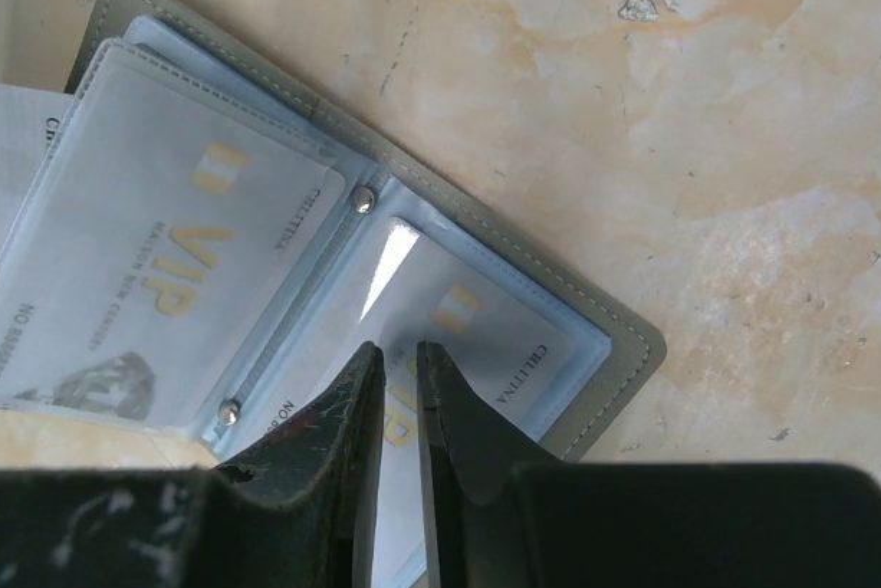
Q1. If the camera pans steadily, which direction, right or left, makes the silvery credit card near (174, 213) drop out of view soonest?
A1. Right.

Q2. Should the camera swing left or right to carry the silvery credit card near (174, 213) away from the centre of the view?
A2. Right.

